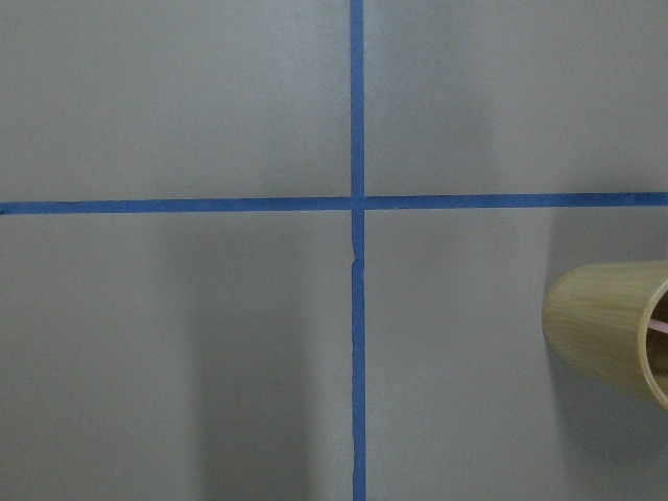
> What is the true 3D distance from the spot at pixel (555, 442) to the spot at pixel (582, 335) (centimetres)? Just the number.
11.1
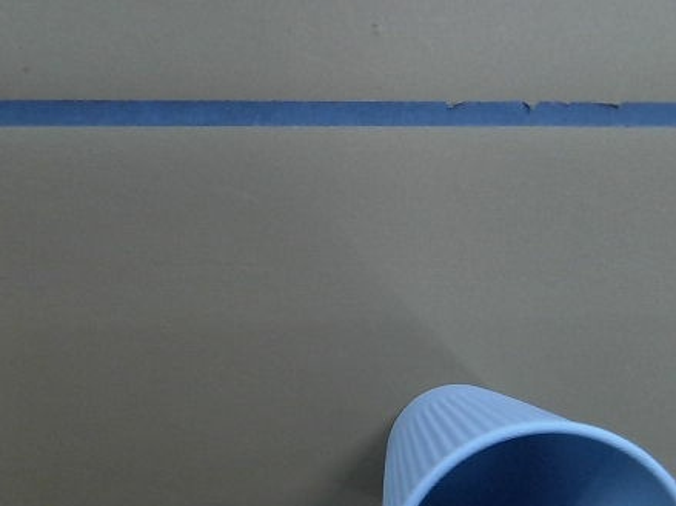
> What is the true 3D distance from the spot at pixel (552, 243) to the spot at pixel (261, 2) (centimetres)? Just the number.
14.9
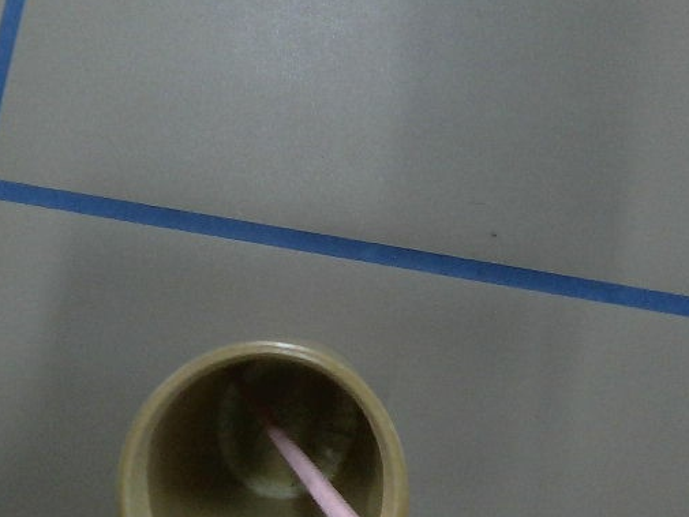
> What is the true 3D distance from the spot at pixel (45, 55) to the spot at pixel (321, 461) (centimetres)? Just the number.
24.3
